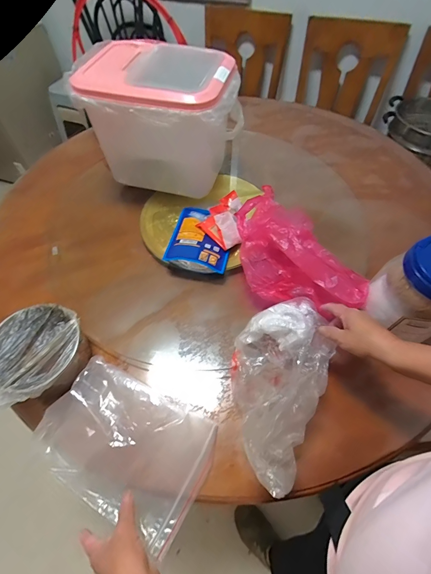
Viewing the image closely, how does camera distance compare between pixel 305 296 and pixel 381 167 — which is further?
pixel 381 167

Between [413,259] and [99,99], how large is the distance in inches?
23.78

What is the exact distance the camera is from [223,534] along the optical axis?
38.53 inches

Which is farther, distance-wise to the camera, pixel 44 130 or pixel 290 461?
pixel 44 130

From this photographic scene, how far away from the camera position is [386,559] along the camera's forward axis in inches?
7.96

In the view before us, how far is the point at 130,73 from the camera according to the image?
0.577 meters

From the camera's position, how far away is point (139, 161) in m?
0.683

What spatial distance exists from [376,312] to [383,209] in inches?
17.02

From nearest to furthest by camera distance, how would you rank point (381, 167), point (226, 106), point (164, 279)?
point (226, 106) < point (164, 279) < point (381, 167)

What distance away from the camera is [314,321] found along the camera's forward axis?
53.5 cm

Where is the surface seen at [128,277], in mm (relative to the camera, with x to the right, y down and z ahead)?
(-203, -22, 702)

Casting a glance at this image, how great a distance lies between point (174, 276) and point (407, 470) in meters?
0.521

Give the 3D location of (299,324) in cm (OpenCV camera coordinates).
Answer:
(14.9, 6.7, 53.6)

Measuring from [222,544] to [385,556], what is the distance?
0.998m

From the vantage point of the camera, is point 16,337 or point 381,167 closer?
point 16,337

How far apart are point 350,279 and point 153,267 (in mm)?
419

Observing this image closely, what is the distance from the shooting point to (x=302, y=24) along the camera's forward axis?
1139mm

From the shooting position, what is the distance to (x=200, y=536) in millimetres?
968

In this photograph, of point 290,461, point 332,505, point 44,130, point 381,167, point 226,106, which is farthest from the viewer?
point 44,130

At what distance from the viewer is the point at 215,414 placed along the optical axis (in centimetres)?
53.0

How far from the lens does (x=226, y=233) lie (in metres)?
0.647

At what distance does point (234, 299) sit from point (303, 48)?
113.8cm

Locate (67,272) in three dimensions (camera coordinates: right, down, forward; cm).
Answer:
(-33.4, -3.3, 68.1)
